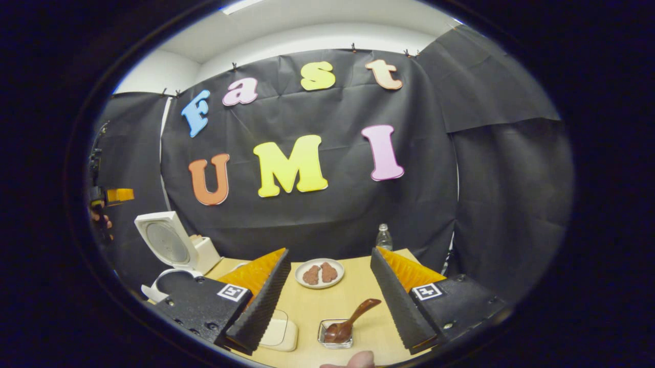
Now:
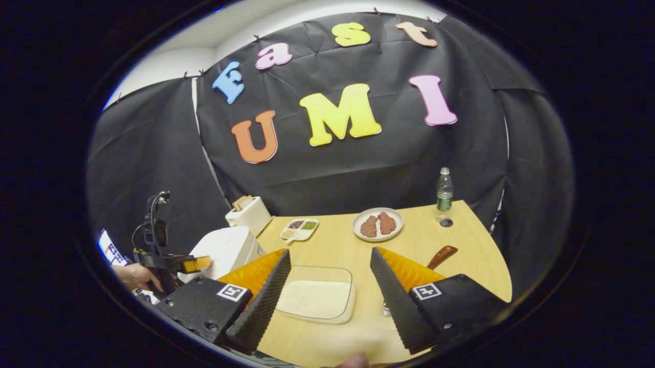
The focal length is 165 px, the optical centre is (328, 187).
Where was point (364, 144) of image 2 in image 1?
[310, 199]
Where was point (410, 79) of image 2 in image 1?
[363, 131]
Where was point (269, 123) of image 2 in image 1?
[223, 167]
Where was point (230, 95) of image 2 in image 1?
[194, 128]
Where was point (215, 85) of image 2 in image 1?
[183, 112]
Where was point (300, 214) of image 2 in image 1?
[247, 258]
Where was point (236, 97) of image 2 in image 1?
[198, 132]
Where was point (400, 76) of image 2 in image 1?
[354, 127]
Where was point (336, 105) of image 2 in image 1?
[287, 157]
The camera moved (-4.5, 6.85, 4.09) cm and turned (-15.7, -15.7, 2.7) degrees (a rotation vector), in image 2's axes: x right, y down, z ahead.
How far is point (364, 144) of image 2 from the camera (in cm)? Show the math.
Match in image 1: (310, 199)
Lens distortion: too large to triangulate
Estimated depth ≈ 73.9 cm
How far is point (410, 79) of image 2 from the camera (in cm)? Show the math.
Match in image 1: (363, 131)
Lens distortion: too large to triangulate
Estimated depth ≈ 55.8 cm
